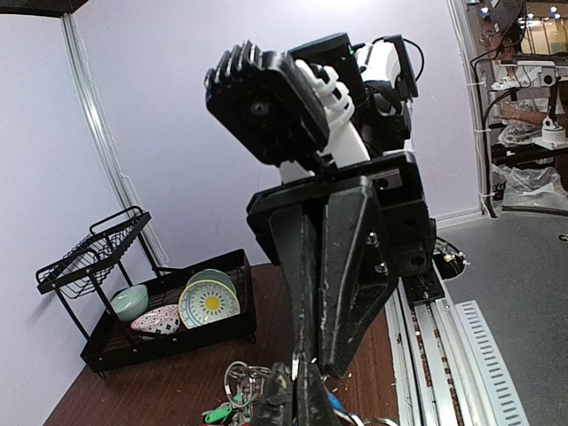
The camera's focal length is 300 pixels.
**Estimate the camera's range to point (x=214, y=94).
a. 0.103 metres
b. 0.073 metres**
a. 0.103 metres

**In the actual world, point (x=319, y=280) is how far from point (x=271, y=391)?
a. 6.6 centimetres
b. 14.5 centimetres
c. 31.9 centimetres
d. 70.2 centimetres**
a. 6.6 centimetres

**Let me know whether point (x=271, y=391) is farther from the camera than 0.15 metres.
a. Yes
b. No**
b. No

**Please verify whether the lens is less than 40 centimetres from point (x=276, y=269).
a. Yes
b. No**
b. No

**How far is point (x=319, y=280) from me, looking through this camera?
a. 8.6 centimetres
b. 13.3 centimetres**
b. 13.3 centimetres

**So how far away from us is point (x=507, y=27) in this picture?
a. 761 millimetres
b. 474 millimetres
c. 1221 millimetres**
b. 474 millimetres

